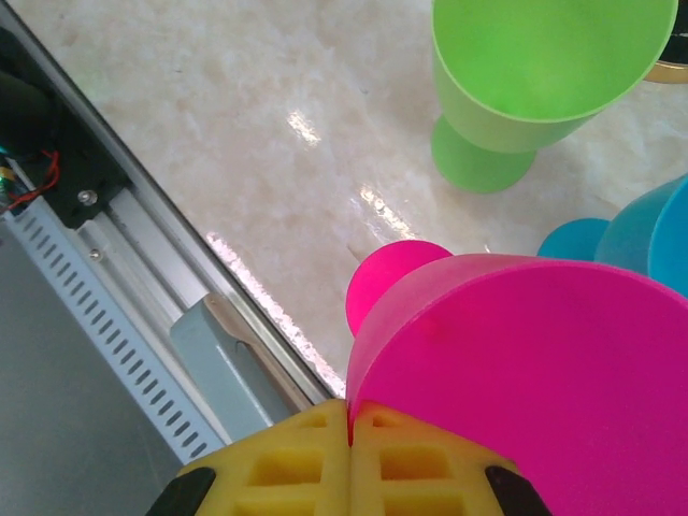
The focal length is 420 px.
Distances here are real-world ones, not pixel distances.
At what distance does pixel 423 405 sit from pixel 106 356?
1.069 feet

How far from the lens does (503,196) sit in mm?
308

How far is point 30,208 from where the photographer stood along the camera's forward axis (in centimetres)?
38.0

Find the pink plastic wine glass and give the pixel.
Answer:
(527, 355)

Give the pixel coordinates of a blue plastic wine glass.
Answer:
[645,237]

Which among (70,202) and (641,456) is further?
(70,202)

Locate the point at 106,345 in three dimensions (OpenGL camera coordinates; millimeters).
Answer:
(-204, -72, -362)

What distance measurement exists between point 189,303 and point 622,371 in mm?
309

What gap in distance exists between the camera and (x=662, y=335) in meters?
0.101

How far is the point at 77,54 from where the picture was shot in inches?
14.79

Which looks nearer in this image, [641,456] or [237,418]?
[641,456]

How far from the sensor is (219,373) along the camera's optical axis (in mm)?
289

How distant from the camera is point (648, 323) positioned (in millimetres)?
103

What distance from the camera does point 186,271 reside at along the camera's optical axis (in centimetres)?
34.9

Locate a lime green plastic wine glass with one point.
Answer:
[538,65]

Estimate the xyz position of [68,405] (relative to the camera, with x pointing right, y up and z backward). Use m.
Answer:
(-0.244, -0.126, -0.369)

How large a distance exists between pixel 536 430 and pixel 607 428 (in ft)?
0.062

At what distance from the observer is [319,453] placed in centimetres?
6.9

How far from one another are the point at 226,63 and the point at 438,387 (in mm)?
324

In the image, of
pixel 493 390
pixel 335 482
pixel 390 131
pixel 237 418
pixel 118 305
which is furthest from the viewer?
pixel 118 305
